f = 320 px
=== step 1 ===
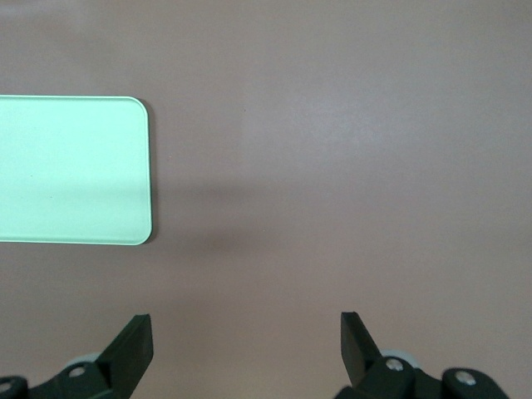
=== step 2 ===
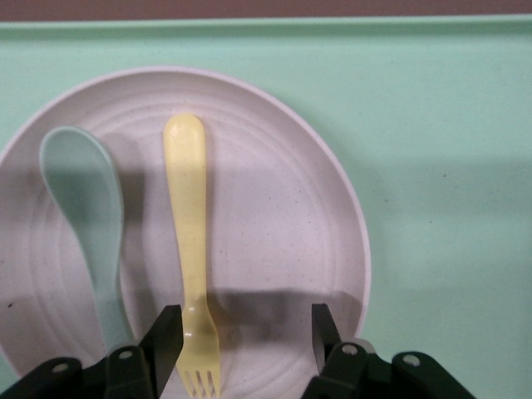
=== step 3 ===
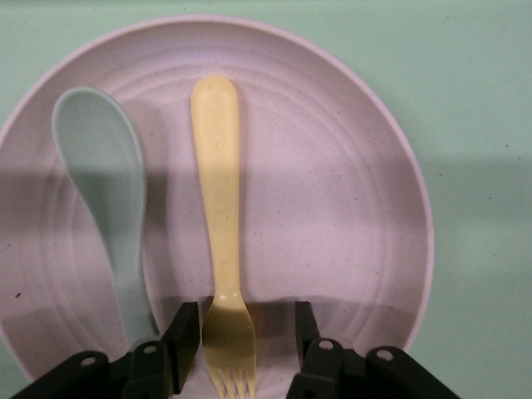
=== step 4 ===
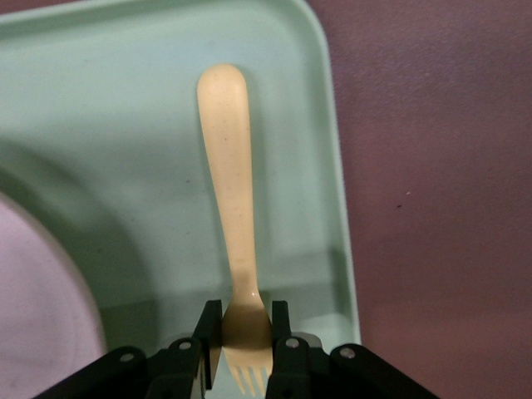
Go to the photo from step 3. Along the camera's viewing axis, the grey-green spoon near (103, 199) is 144 millimeters out.
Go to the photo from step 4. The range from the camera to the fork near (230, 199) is 142 millimeters.
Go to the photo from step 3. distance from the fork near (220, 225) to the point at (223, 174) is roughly 24 millimeters
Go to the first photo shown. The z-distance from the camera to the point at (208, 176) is 578 millimeters.
